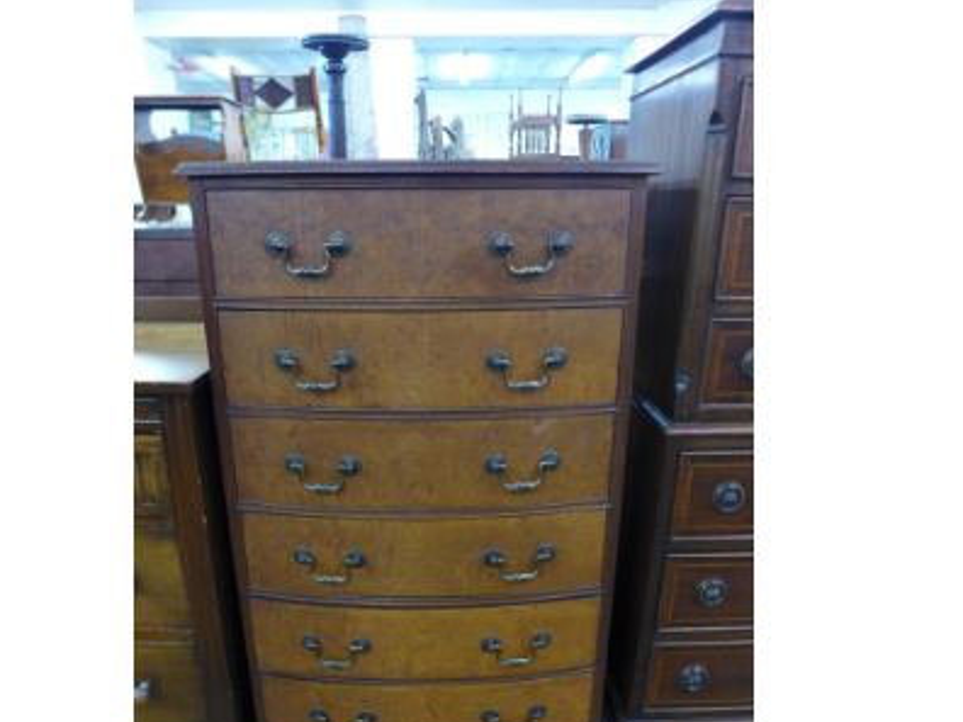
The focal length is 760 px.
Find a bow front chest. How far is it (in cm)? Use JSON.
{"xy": [421, 455], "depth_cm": 128.5}
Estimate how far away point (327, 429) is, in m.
1.27
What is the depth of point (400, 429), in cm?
126.6
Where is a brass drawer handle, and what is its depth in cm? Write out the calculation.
Pixel: (531, 271)
Edge pixels: (490, 251), (575, 244)
Apparent size = sqrt((575 - 490)^2 + (251 - 244)^2) = 85 px
True size ≈ 13.0 cm
Depth = focal length * true size / apparent size = 760 * 13.0 / 85 = 116.2 cm
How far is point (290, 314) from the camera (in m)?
1.20
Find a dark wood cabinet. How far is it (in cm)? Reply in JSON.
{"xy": [689, 407], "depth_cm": 131.1}
